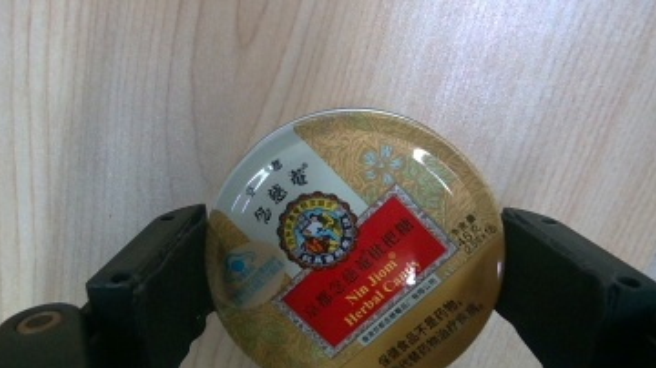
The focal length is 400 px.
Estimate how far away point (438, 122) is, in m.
0.105
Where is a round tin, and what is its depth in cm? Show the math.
Location: (354, 250)
Edges: (206, 252), (503, 252)
Size in pixels = 503 - 206 = 297 px
Actual size: about 6.1 cm
Distance = focal length * actual size / size in pixels = 400 * 6.1 / 297 = 8.2 cm
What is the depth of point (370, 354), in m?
0.084
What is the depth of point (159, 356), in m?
0.071
